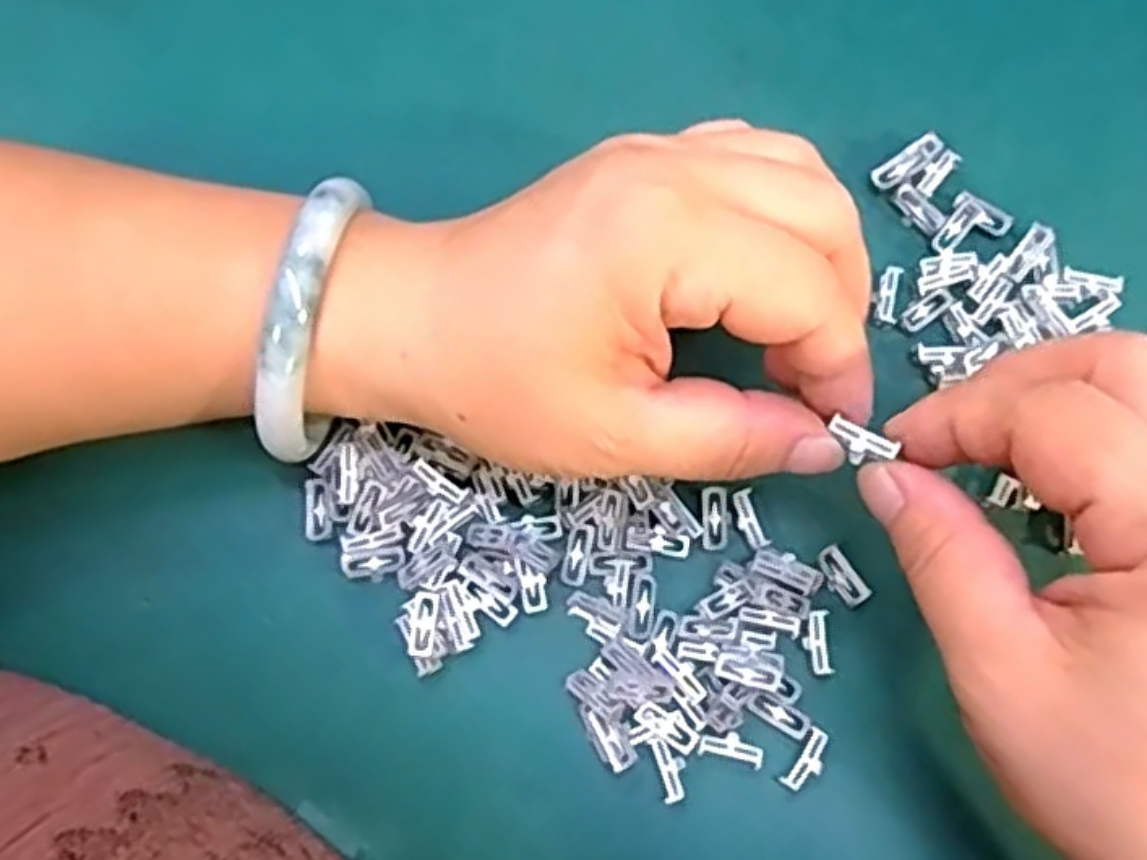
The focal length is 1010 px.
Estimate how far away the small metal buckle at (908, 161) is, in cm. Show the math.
Endpoints: (873, 185), (941, 140)
Real span ≈ 2.4 cm
Span in pixels = √((941 - 873)² + (185 - 140)²) = 82 px
Depth = focal length · real span / span in pixels = 1010 · 2.4 / 82 = 29.6 cm
